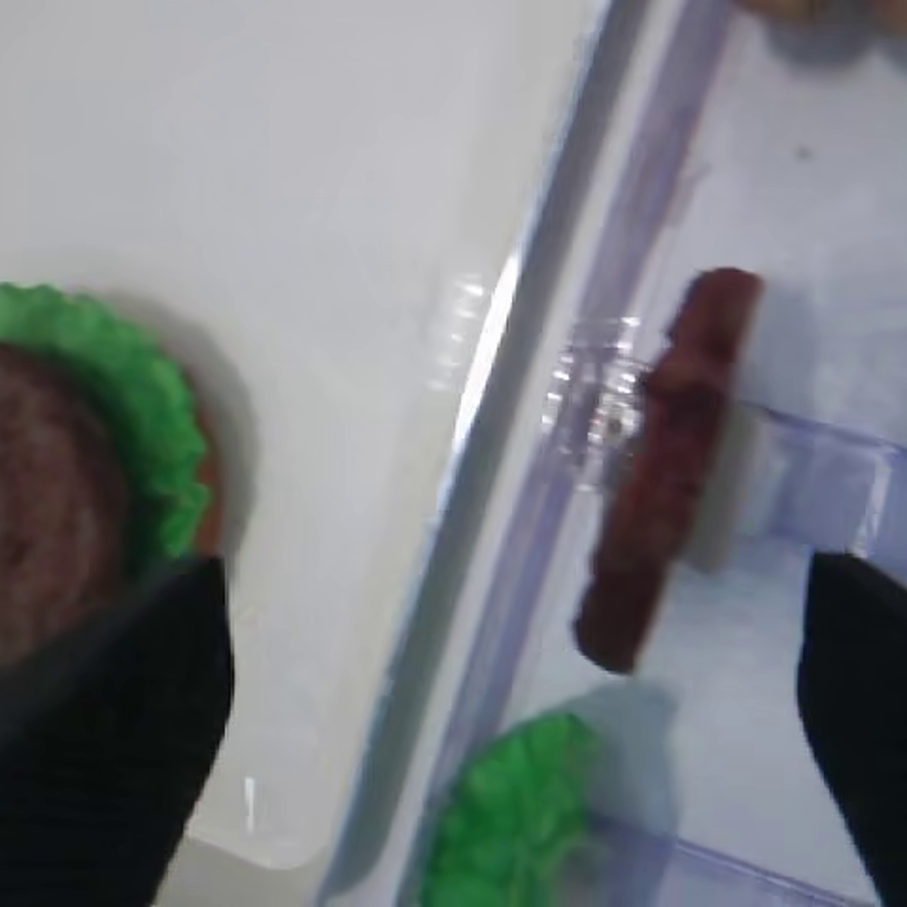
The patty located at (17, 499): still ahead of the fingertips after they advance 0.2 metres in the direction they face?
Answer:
no
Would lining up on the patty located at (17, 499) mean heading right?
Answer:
no
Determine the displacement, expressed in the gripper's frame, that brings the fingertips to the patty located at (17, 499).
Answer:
left by 0.131 metres, then down by 0.041 metres, then forward by 0.117 metres
